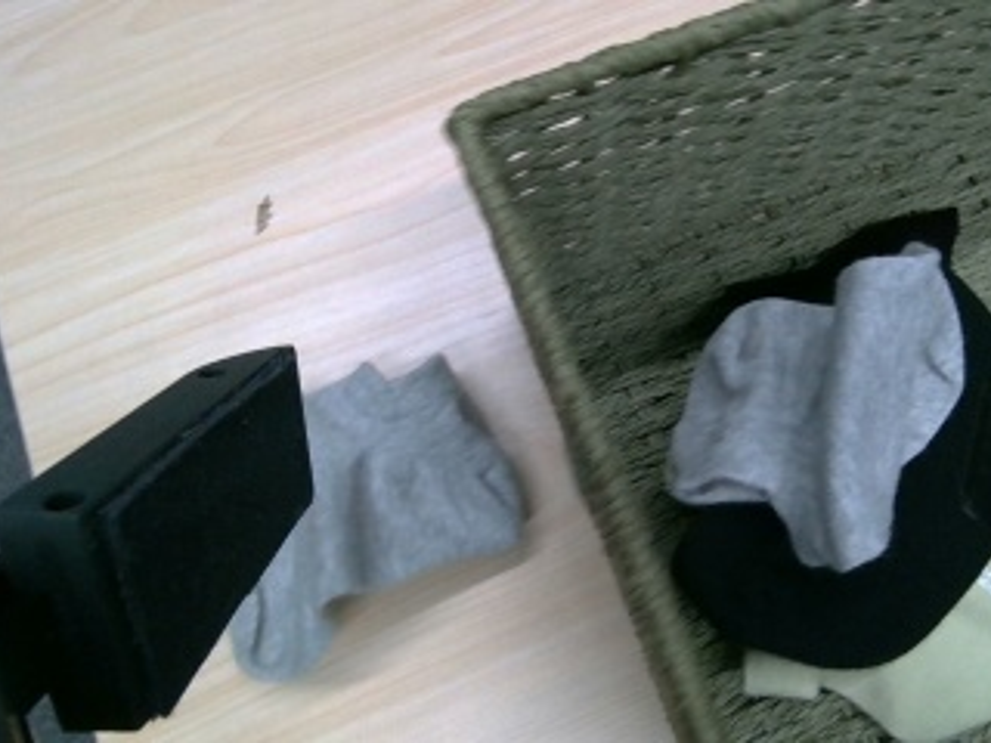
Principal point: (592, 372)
Question: Give the position of the grey sock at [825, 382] in the camera frame (x right, y down, z forward), in millimeters.
Answer: (66, 3, 189)

